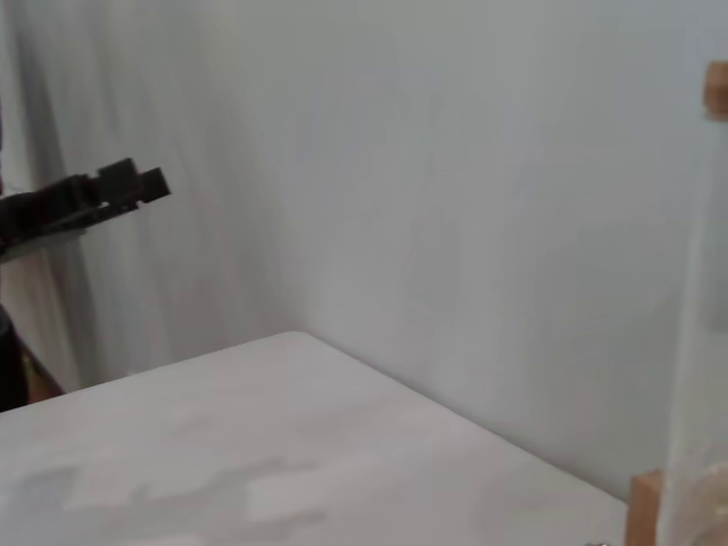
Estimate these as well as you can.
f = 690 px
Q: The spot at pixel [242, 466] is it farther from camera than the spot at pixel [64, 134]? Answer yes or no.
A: No
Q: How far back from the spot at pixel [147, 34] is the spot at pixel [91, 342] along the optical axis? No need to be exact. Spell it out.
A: Twenty-nine inches
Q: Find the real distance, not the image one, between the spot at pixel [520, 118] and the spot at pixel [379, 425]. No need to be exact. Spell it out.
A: Twelve inches
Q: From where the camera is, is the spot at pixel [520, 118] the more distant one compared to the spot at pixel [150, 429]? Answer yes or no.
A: No
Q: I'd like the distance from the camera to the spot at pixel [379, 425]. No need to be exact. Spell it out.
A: Twenty-five inches
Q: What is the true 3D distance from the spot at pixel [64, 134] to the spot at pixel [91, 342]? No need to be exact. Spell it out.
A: Twenty-one inches
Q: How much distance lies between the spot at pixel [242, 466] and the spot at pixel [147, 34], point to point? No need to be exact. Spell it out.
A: Thirty inches
